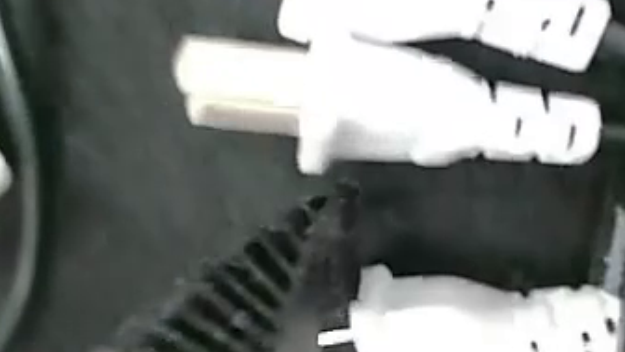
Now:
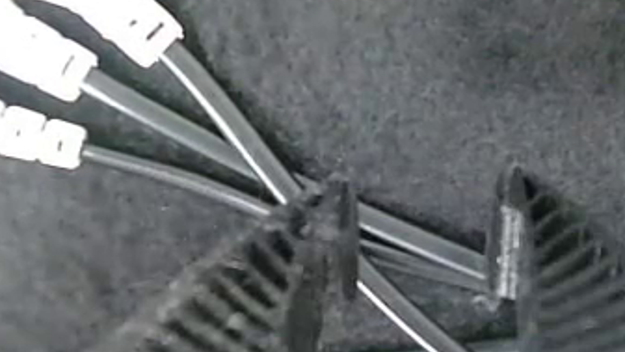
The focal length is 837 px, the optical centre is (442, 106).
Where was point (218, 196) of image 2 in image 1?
out of view
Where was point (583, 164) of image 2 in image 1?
out of view
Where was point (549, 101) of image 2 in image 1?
out of view
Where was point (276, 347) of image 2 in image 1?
on the gripper
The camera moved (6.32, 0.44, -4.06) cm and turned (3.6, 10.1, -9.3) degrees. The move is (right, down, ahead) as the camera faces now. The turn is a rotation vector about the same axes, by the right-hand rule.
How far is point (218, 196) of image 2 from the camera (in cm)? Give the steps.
Match in image 1: out of view, so can't triangulate
Depth by eye ≈ 15.2 cm
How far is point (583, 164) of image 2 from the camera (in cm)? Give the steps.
Match in image 1: out of view, so can't triangulate
Depth by eye ≈ 14.9 cm
